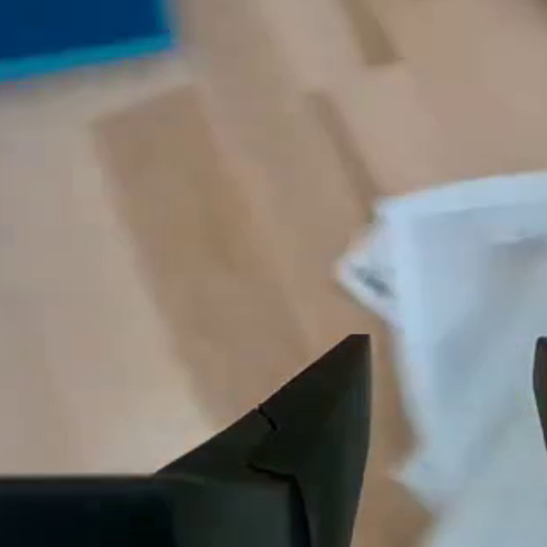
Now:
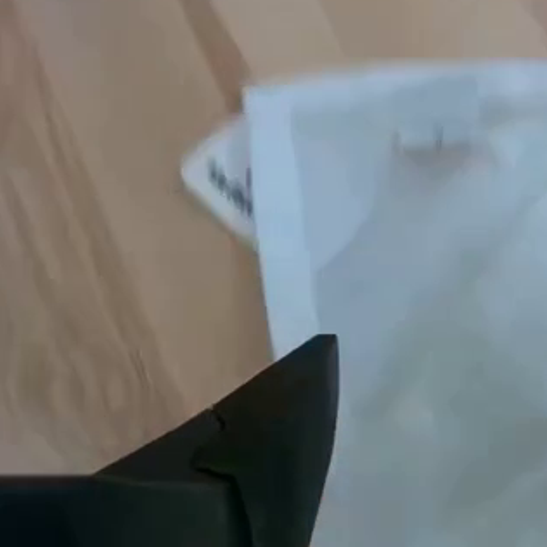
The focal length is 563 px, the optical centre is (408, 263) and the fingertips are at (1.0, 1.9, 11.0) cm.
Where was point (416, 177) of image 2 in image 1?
[513, 268]
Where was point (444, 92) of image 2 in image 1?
[530, 192]
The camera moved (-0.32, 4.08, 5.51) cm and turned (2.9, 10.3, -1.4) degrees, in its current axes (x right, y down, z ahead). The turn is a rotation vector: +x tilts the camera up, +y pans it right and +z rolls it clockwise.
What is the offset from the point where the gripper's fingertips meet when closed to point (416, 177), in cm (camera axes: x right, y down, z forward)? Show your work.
Match in image 1: (513, 268)
Lens distortion: small
With the camera's turn undone = (513, 268) rotated by (-2.9, -10.3, 1.4) degrees = (410, 298)
Shift in y = 298 - 177 = 121 px
Pixels from centre = 298 - 263 = 35 px
Depth = (focal length * move down - pixels from centre * move ahead) / shift = (563 * 4.08 - 35 * 5.51) / 121 = (2297.04 - 192.85) / 121 = 2104.19 / 121 = 17.4 cm
Right of the camera = (x - centre x) * depth / focal length = (416 - 408) * 17.4 / 563 = 0.2 cm
Down from the camera = (y - centre y) * depth / focal length = (177 - 263) * 17.4 / 563 = -2.7 cm
Offset = (right, down, depth) - fingertips = (0.2, -2.7, 17.4) - (1.0, 1.9, 11.0) = (-0.8, -4.6, 6.4) cm
Would closing now pinch that exact spot? no
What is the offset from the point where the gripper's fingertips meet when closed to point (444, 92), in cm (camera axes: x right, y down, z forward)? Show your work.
Match in image 1: (530, 192)
Lens distortion: small
With the camera's turn undone = (530, 192) rotated by (-2.9, -10.3, 1.4) degrees = (428, 224)
Shift in y = 224 - 92 = 132 px
Pixels from centre = 224 - 263 = -39 px
Depth = (focal length * move down - pixels from centre * move ahead) / shift = (563 * 4.08 - (-39) * 5.51) / 132 = (2297.04 - (-214.89)) / 132 = 2511.93 / 132 = 19.0 cm
Right of the camera = (x - centre x) * depth / focal length = (444 - 408) * 19.0 / 563 = 1.2 cm
Down from the camera = (y - centre y) * depth / focal length = (92 - 263) * 19.0 / 563 = -5.8 cm
Offset = (right, down, depth) - fingertips = (1.2, -5.8, 19.0) - (1.0, 1.9, 11.0) = (0.2, -7.7, 8.0) cm
Would closing now pinch that exact spot? no
